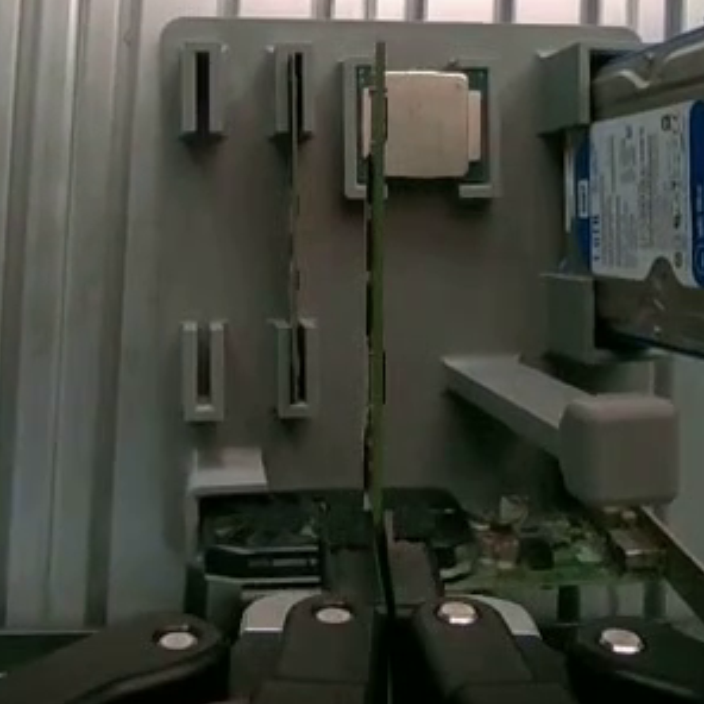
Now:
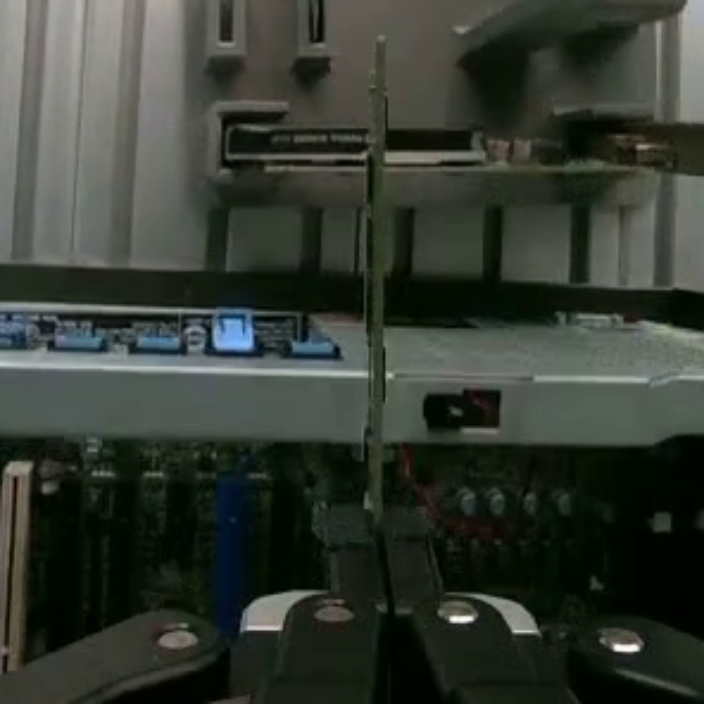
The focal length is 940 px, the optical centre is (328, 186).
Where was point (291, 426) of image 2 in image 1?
out of view
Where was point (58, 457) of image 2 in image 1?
out of view
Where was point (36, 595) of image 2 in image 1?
out of view
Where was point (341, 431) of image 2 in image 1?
out of view
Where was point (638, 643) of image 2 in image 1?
on the gripper
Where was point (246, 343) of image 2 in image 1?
out of view
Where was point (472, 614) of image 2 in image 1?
on the gripper
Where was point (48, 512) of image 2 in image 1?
out of view
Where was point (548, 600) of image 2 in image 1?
out of view
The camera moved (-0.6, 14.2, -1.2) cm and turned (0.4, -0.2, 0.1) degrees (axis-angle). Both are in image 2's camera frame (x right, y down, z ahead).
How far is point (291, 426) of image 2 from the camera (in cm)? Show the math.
Match in image 1: out of view, so can't triangulate
Estimated depth ≈ 22.7 cm
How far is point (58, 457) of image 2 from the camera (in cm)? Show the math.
Match in image 1: out of view, so can't triangulate
Estimated depth ≈ 36.2 cm
